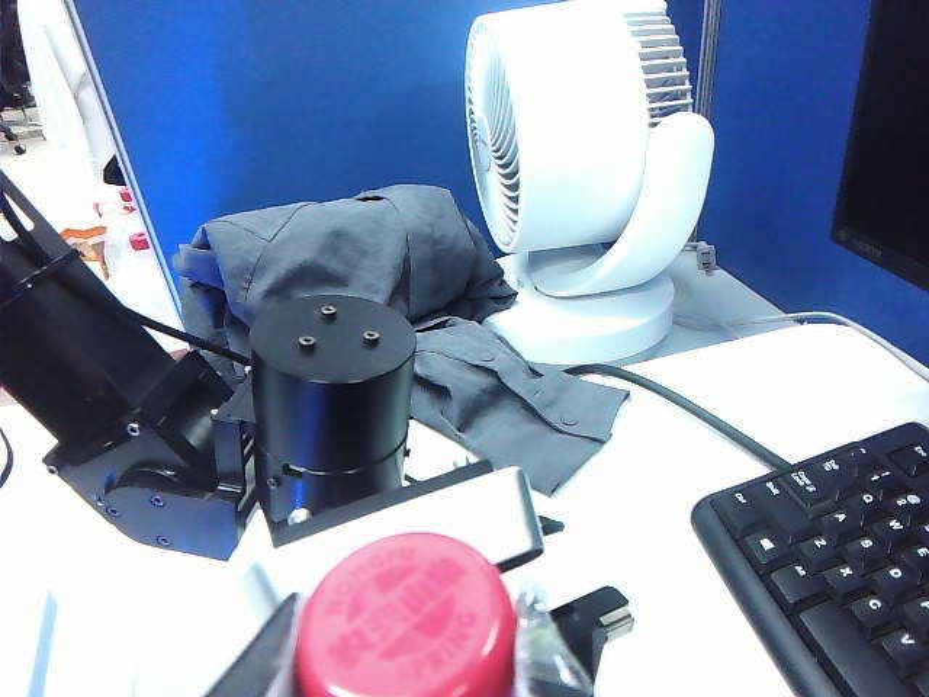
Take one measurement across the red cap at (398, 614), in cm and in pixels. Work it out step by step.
True size: about 3.0 cm
Endpoints: (302, 614), (514, 614)
Size in the image = 514 - 302 = 212 px
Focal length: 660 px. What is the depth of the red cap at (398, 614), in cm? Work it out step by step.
Distance from the camera = focal length * true size / size in the image = 660 * 3.0 / 212 = 9.3 cm
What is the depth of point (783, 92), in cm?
61.9
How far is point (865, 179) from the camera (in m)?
0.351
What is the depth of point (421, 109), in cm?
64.2
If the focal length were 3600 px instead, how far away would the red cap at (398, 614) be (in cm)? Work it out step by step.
Distance from the camera = focal length * true size / size in the image = 3600 * 3.0 / 212 = 50.9 cm
